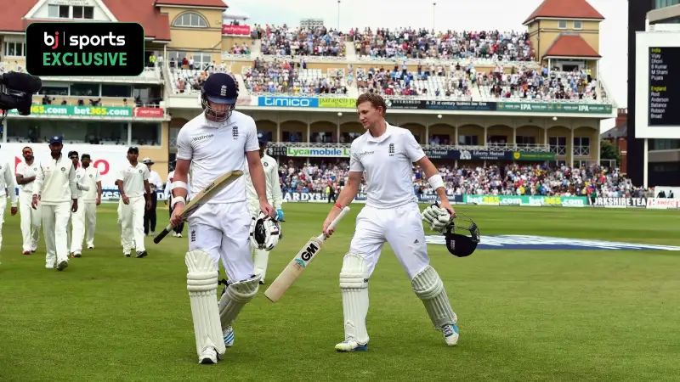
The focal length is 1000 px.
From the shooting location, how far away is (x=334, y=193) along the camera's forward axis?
67625 millimetres

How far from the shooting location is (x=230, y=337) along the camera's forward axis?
898cm

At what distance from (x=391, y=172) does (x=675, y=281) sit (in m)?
8.12

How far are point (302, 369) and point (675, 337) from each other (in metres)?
4.00

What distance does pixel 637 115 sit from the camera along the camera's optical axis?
2418 inches

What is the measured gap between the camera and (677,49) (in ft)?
195

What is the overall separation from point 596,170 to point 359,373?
7304cm

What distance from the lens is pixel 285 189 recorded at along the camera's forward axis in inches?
2758

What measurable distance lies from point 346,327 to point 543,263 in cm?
1077

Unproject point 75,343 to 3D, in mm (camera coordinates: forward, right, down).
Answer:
(9086, -2412, 1390)

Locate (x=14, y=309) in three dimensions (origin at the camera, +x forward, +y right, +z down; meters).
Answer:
(11.46, -3.74, 1.36)

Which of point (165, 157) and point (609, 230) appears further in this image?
point (165, 157)

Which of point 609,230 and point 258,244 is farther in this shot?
point 609,230

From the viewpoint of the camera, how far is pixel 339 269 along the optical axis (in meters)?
17.7

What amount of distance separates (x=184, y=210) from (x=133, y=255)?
12.0 meters

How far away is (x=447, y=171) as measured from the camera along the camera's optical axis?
77.5 meters

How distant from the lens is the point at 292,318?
433 inches

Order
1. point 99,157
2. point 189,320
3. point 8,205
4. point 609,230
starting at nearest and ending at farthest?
point 189,320 < point 609,230 < point 8,205 < point 99,157

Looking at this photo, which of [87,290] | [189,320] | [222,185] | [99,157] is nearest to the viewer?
[222,185]

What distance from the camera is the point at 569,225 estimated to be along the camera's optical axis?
36.7m

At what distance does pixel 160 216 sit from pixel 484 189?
38099mm

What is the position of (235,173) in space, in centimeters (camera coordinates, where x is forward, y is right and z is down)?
(835, -87, -15)

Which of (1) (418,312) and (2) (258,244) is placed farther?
(1) (418,312)
